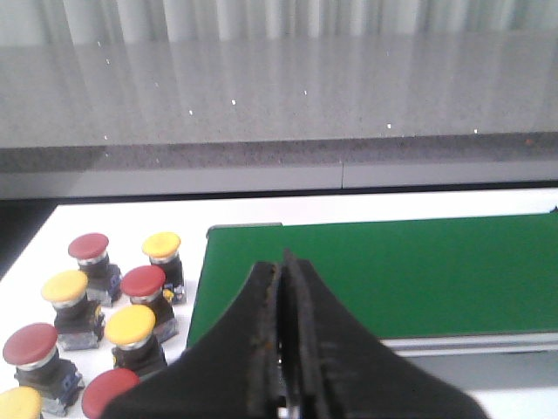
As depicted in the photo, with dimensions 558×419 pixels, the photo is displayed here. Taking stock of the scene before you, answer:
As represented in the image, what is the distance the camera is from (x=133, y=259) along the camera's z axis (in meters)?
0.516

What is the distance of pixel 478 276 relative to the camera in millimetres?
376

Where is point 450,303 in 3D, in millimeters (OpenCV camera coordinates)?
(139, 92, 352)

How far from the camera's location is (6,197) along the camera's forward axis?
0.628 m

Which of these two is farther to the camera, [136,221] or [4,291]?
[136,221]

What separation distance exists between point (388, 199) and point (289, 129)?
0.171 m

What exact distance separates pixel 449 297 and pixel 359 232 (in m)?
0.108

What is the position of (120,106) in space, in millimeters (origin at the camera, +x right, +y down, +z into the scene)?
(-257, -136, 694)

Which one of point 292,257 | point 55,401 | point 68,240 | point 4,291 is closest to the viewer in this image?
point 292,257

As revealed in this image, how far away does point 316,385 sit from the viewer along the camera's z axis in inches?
2.53

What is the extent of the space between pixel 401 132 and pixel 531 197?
206 mm

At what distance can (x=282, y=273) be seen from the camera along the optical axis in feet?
0.411

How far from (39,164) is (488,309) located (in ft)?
1.869

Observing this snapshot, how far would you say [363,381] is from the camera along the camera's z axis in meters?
0.061

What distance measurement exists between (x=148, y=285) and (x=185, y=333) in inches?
3.06

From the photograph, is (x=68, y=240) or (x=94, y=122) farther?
(x=94, y=122)

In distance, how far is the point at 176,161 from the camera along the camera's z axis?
0.588 meters

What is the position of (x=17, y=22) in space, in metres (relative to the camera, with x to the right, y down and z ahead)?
(-0.593, -0.379, 0.972)

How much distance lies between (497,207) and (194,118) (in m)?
0.443

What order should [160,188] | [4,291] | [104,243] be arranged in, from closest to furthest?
[104,243] → [4,291] → [160,188]

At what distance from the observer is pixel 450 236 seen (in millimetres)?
423

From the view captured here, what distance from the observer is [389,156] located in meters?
0.583

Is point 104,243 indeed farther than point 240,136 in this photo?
No
